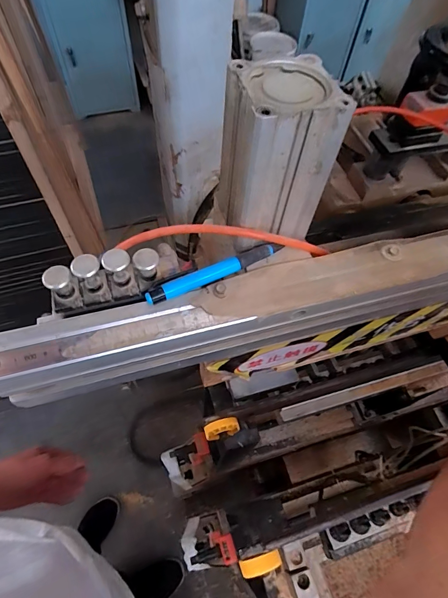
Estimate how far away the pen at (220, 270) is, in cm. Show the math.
Edges: (145, 300), (281, 246)
True size across the view ≈ 11.6 cm
Size in the image = √((281 - 145)² + (300 - 246)²) = 146 px
Focal length ≈ 350 px
Distance from the camera = focal length · true size / size in the image = 350 · 11.6 / 146 = 27.8 cm
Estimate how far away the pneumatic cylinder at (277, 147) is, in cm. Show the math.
Edges: (302, 54), (302, 239)
True size across the view ≈ 13.6 cm
Size in the image = 239 - 54 = 185 px
Distance from the camera = focal length · true size / size in the image = 350 · 13.6 / 185 = 25.7 cm
